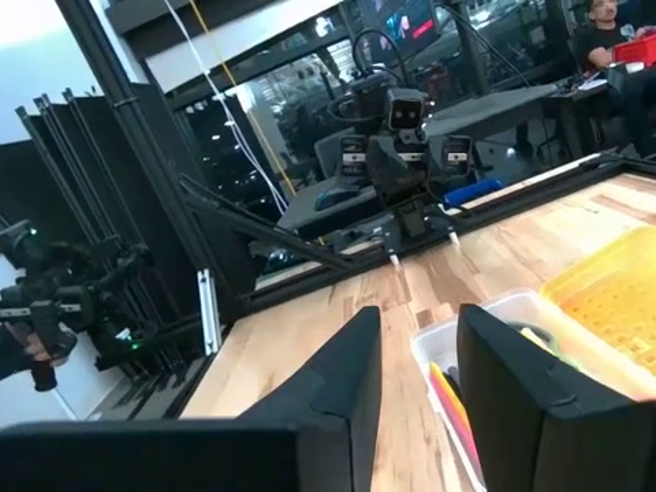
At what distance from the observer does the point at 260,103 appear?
3.844m

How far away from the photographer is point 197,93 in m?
4.029

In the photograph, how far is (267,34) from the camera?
12.949ft

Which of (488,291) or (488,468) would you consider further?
(488,291)

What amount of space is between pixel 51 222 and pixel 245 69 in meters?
2.029

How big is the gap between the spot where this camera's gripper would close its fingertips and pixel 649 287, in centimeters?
38.6

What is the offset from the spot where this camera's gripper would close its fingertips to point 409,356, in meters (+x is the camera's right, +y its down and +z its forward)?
(0.066, 0.100, 0.365)

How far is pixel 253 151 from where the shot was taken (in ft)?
12.833

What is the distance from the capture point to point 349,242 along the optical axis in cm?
96.8

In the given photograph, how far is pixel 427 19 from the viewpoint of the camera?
1.076 metres

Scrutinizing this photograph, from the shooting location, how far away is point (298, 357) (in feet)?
1.907

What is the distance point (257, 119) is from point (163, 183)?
3.270 m

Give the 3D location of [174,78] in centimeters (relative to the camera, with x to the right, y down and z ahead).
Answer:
(-131.8, -144.9, 398.4)

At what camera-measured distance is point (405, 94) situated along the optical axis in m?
0.581

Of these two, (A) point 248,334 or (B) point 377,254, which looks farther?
(B) point 377,254

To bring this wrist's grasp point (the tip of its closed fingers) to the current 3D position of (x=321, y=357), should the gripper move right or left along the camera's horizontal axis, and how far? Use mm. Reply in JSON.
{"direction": "left", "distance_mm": 23}

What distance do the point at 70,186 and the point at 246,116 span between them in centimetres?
149.0

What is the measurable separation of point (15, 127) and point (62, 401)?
1.797 m

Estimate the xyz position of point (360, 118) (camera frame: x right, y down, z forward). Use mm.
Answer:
(47, -183, 636)

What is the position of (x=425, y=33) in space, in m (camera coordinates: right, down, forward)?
(0.249, -0.541, 1.105)

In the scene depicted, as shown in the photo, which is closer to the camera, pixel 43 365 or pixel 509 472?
pixel 509 472

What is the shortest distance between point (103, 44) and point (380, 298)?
579 millimetres

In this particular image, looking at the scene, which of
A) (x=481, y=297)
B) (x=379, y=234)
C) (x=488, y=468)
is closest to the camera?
(x=488, y=468)

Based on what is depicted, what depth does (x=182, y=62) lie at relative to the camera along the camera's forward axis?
3.957 metres

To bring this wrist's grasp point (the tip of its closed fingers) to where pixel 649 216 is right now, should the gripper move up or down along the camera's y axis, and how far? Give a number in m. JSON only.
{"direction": "up", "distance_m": 0.057}

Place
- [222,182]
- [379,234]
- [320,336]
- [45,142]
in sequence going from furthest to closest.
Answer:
[222,182], [45,142], [379,234], [320,336]

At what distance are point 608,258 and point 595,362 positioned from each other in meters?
0.148
